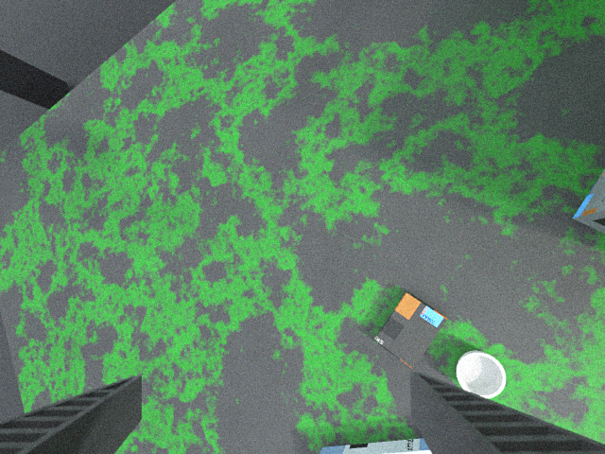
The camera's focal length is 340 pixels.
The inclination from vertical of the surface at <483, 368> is 90°.
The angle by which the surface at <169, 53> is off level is 0°.
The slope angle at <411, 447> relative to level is 88°.
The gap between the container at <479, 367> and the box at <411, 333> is 2.5 centimeters.
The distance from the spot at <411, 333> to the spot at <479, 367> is 6.0 centimeters.
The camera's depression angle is 70°.
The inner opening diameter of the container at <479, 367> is 3.1 centimeters.
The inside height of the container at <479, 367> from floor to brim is 1.3 centimeters.
